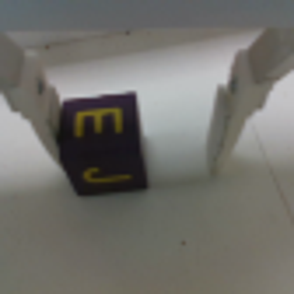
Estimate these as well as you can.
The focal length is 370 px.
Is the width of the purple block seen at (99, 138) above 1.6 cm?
Yes.

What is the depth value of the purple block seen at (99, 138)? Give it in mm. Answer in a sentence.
In this image, the depth of the purple block seen at (99, 138) is roughly 143 mm.

